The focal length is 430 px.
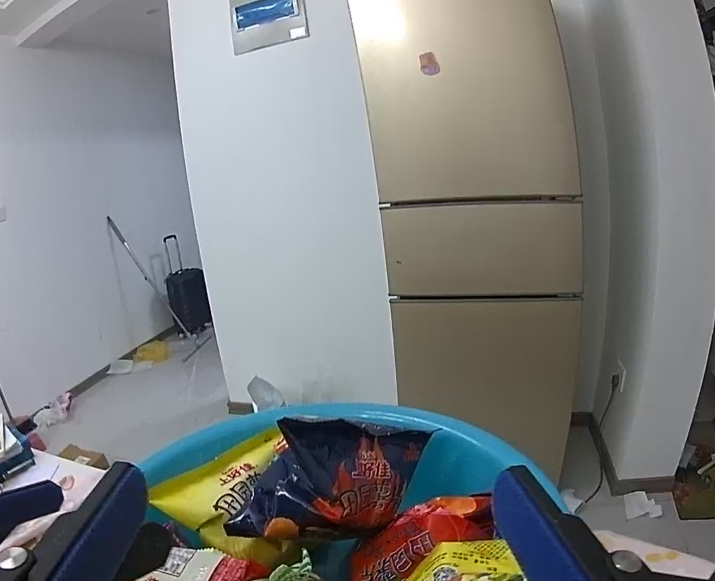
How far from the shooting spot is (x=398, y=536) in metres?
0.25

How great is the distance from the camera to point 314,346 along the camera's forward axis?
5.935ft

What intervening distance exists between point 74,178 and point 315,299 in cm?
195.5

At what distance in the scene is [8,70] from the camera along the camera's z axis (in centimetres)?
174.0

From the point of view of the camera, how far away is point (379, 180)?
1.06 m

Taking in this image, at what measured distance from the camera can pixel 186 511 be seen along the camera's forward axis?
0.27m

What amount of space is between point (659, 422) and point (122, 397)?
2.66 meters

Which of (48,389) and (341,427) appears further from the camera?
(48,389)

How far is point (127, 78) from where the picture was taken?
272.5 cm

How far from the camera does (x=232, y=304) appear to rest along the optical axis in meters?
1.86

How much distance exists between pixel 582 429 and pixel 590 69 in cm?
139.2

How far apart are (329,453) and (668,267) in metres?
1.16

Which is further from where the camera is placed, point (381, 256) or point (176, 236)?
point (176, 236)

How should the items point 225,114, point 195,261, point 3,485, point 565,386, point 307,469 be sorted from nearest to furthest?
1. point 307,469
2. point 3,485
3. point 565,386
4. point 225,114
5. point 195,261

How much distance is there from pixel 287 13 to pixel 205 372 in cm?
206.7

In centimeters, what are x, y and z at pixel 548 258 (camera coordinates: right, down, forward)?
(47.3, -8.8, 99.9)

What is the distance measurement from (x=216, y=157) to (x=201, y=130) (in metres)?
0.14

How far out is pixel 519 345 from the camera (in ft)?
3.52

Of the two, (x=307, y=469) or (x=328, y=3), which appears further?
(x=328, y=3)

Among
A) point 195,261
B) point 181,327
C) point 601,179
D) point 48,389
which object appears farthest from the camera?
point 195,261

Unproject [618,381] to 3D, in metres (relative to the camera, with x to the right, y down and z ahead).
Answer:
(0.919, 0.283, 1.286)

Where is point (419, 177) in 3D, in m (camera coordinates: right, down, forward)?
(0.153, -0.278, 1.036)

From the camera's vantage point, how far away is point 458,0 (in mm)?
877
